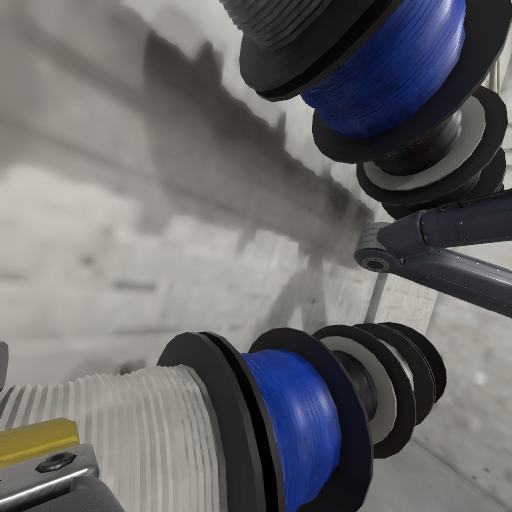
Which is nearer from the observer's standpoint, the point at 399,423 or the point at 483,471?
the point at 399,423

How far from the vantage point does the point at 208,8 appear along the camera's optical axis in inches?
13.17

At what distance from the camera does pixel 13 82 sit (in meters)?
0.23

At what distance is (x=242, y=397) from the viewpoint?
0.18 m

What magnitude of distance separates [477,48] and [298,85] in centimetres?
21.8

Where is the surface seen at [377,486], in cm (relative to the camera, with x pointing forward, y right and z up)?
(132.7, 76.2, -144.6)

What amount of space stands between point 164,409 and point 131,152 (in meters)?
0.33

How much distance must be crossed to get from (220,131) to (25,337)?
42.4cm

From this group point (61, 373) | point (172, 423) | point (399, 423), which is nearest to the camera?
point (172, 423)

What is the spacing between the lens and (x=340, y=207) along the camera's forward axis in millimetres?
671

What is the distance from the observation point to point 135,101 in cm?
30.1

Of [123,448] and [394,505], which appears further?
[394,505]

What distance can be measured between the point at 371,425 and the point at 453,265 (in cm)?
36.2

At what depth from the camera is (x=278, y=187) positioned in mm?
496

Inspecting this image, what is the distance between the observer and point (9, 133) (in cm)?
23.7

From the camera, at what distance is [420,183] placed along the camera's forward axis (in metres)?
0.41

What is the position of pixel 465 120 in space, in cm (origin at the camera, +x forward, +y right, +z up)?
(37.9, 37.5, 24.2)

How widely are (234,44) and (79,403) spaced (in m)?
0.53

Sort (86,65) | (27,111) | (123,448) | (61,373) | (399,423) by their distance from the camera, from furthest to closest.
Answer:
(399,423) → (61,373) → (86,65) → (27,111) → (123,448)

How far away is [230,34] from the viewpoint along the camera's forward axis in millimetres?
363

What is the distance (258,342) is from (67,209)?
367mm

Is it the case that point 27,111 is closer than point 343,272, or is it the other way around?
point 27,111

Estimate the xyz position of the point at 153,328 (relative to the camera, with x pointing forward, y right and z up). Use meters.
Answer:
(0.380, -0.184, -0.130)
